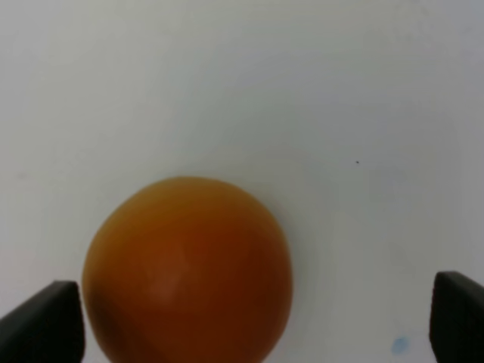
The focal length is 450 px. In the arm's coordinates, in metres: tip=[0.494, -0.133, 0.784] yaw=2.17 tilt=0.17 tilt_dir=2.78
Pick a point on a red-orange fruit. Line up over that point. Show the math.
Red-orange fruit: at (187, 268)
Where the gripper would land: (256, 294)
Gap right in the image ≈ -0.018 m
Gap up in the image ≈ 0.010 m
Image right, in the arm's axes = (cos(yaw), sin(yaw)) = (cos(2.17), sin(2.17)) = (-0.564, 0.826)
Image up, in the arm's axes = (-sin(yaw), cos(yaw)) = (-0.826, -0.564)
Move = gap right * image right + gap up * image up = -0.018 * (-0.564, 0.826) + 0.010 * (-0.826, -0.564) = (0.002, -0.021) m
New position = tip + move = (0.494, -0.133) + (0.002, -0.021) = (0.496, -0.154) m
Length of the move = sqrt(0.002^2 + (-0.021)^2) = 0.021 m
Lined up before moving (within 0.02 m)? 0.021 >= 0.02, so no
